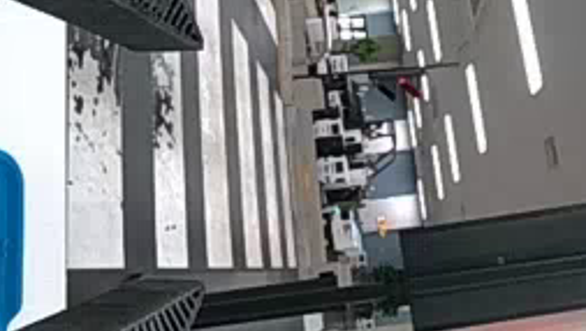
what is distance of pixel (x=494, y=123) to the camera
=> Relative to the camera, pixel (x=494, y=123) sits at a depth of 5.37 m.
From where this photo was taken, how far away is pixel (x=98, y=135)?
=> The estimated depth of pixel (x=98, y=135) from the camera is 2.27 m.
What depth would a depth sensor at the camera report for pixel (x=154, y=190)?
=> In camera coordinates, pixel (x=154, y=190) has a depth of 2.74 m.
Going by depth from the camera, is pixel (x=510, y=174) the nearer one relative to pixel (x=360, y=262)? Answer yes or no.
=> yes
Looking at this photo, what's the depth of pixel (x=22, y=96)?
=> The z-distance from the camera to pixel (x=22, y=96) is 0.57 m.
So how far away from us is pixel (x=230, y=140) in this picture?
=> The camera is separated from pixel (x=230, y=140) by 4.23 m.
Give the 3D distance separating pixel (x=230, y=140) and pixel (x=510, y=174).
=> The 3D distance between pixel (x=230, y=140) and pixel (x=510, y=174) comes to 2.86 m.
